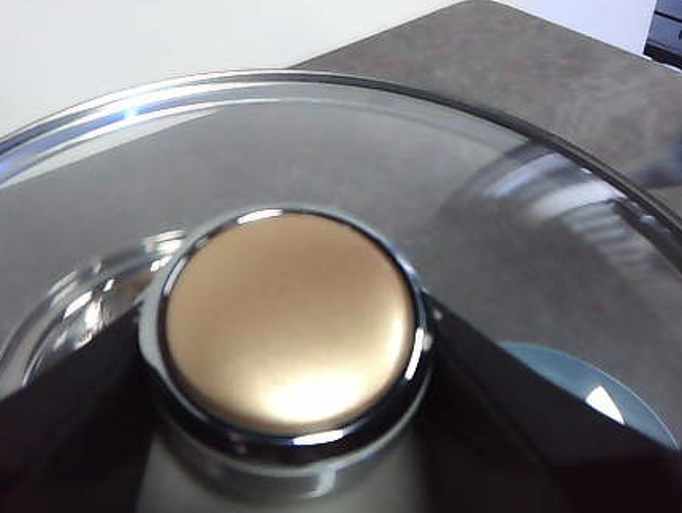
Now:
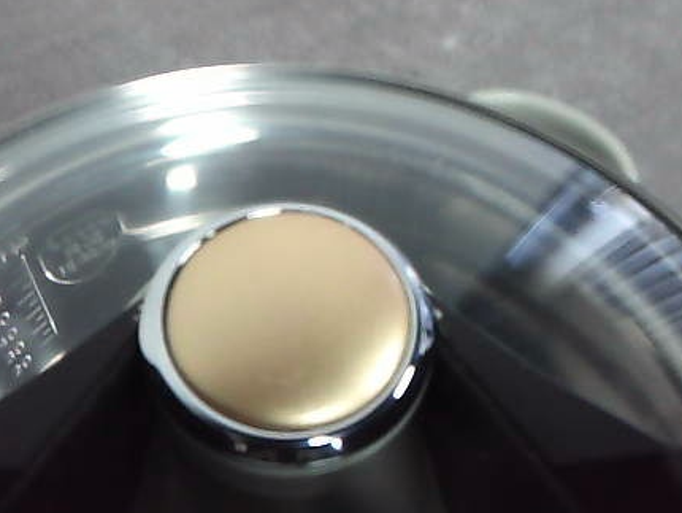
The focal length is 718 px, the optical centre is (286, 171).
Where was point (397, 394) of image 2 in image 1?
moved
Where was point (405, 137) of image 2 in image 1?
hidden
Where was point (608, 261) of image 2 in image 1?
hidden
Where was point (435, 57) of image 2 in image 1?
hidden
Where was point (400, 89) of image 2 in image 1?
hidden
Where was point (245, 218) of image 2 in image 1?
moved
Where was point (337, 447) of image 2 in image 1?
moved
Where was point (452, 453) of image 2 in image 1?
on the gripper
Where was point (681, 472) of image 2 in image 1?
on the gripper
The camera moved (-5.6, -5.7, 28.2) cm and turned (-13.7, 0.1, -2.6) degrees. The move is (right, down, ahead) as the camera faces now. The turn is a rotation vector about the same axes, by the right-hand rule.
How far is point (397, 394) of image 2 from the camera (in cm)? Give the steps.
In image 1: it moved, so can't triangulate
Estimated depth ≈ 9.1 cm
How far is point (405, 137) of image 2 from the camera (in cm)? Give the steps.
In image 1: hidden, so can't triangulate
Estimated depth ≈ 19.0 cm
